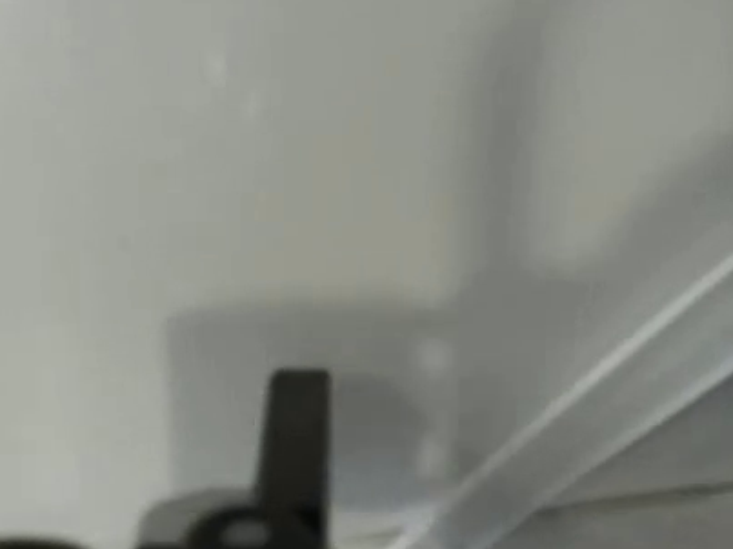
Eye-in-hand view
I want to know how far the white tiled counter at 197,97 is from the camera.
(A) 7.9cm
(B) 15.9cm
(B) 15.9cm
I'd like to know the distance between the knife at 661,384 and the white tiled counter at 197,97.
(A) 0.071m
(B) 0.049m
(A) 0.071m
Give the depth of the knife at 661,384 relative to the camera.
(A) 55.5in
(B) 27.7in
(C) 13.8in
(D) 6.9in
(D) 6.9in
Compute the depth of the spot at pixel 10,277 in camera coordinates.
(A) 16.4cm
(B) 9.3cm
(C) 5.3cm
(A) 16.4cm
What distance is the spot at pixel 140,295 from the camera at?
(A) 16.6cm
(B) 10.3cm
(A) 16.6cm
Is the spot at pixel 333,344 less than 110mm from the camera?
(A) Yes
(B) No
(B) No
